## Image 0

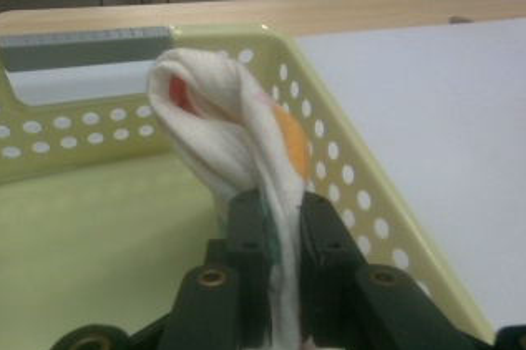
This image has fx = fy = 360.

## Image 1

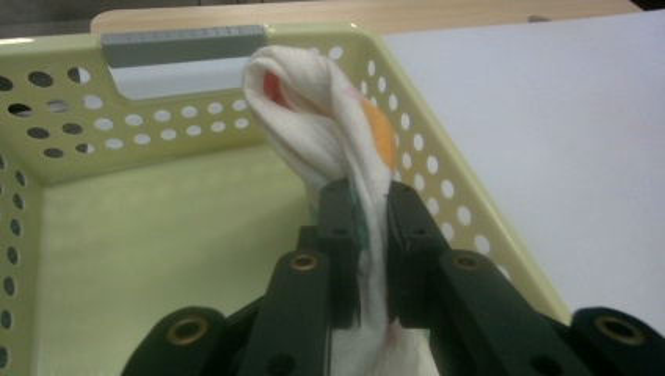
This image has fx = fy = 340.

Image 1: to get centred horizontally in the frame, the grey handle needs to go right.
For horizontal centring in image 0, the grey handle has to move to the right.
